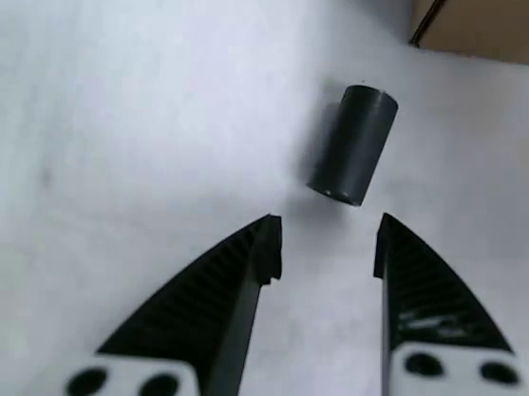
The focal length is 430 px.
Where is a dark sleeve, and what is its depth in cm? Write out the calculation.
Position in the image: (354, 143)
Edges: (333, 198), (376, 89)
Span in the image = sqrt((376 - 333)^2 + (198 - 89)^2) = 117 px
True span ≈ 4.1 cm
Depth = focal length * true span / span in the image = 430 * 4.1 / 117 = 15.1 cm
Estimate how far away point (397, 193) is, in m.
0.154
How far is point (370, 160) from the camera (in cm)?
14.9
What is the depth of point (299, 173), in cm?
15.7
